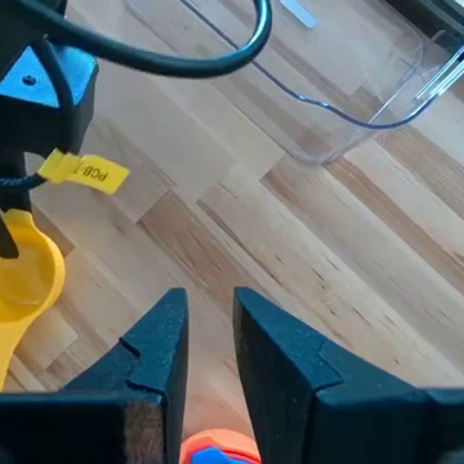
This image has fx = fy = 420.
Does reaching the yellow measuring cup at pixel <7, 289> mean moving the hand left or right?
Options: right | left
left
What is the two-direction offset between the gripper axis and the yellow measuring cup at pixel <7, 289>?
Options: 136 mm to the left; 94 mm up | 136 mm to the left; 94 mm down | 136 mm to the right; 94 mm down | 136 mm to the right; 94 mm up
136 mm to the left; 94 mm down
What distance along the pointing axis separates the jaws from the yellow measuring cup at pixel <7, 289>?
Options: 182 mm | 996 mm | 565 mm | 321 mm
182 mm
